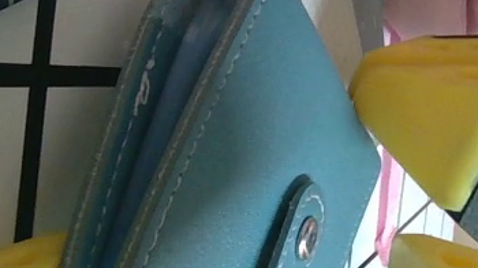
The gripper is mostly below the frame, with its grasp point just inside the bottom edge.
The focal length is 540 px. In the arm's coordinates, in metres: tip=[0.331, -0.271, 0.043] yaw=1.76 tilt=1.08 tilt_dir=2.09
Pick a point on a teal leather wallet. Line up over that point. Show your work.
Teal leather wallet: pixel (234, 182)
Going straight down, the gripper lands at: (225, 255)
Error right in the picture: about 0.002 m
Error up in the picture: about 0.013 m
Picture right, in the arm's axes = (cos(yaw), sin(yaw)) = (cos(1.76), sin(1.76)) = (-0.188, 0.982)
Picture up, in the arm's axes = (-sin(yaw), cos(yaw)) = (-0.982, -0.188)
Move = error right * picture right + error up * picture up = 0.002 * (-0.188, 0.982) + 0.013 * (-0.982, -0.188) = (-0.013, 0.000) m
Target = tip + move = (0.331, -0.271) + (-0.013, 0.000) = (0.318, -0.271) m
Length of the move = sqrt((-0.013)^2 + 0.000^2) = 0.013 m
Lined up before moving (within 0.02 m)? 0.013 < 0.02, so yes
